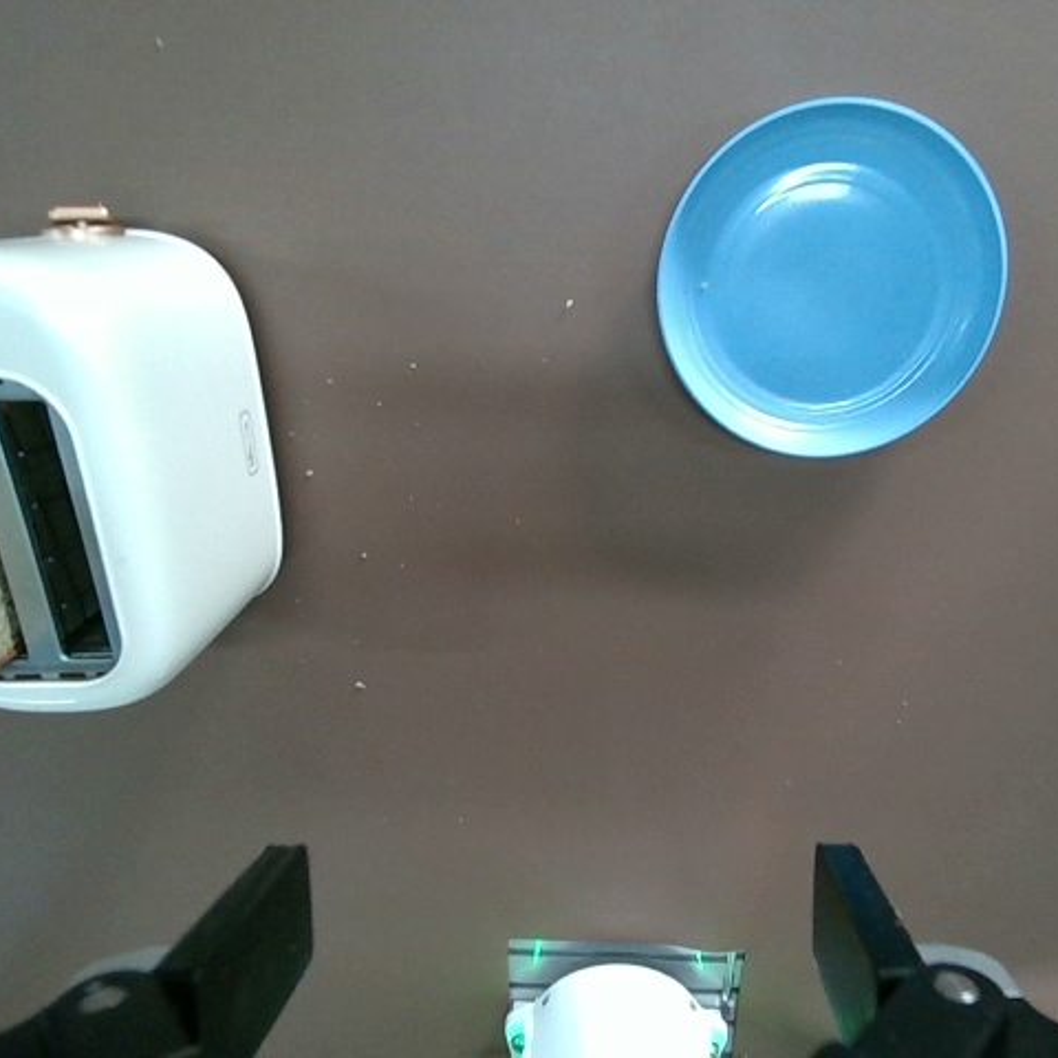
**Question:** Hit the toaster from its right side, as seen in the image: would it move toward the picture's middle?
**Answer:** no

**Question:** If the photo were flipped vertically, which side would the toaster be on, left or right?
**Answer:** left

